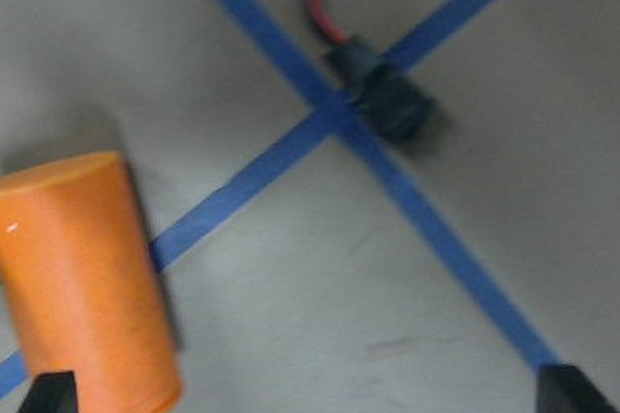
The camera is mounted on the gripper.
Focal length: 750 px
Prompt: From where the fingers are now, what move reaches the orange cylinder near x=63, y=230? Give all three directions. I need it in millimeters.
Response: left: 65, up: 17, forward: 63

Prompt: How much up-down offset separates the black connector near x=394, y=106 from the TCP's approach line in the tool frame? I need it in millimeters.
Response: up: 51

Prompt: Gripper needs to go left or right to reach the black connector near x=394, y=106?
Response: right

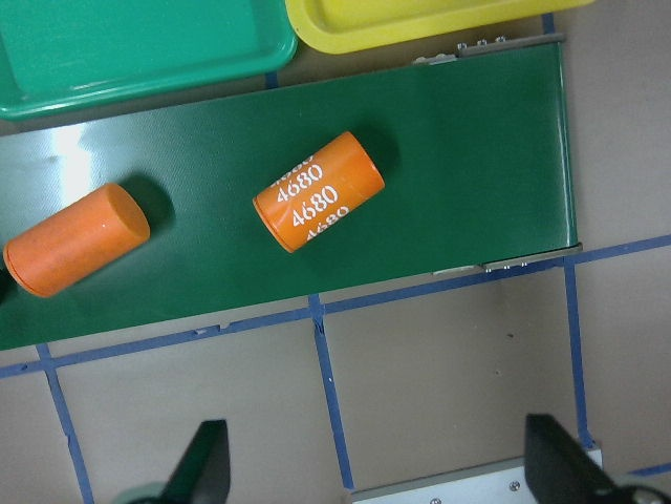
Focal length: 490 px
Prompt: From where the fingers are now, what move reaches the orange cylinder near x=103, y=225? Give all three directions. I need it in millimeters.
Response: left: 168, up: 57, forward: 171

